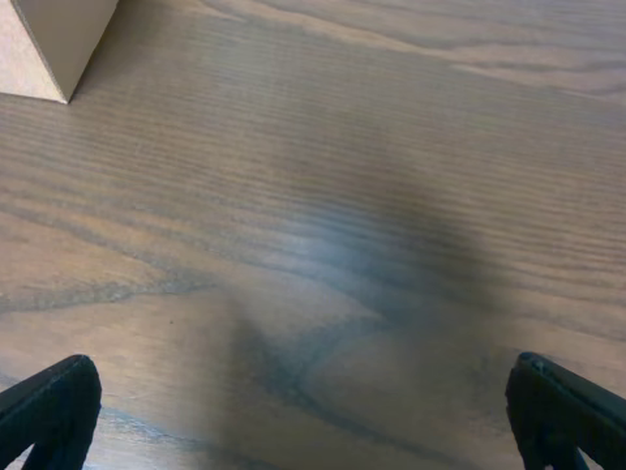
whats the distance to the box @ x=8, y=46 from the gripper fingers
Roughly is fine. Answer: 217 mm
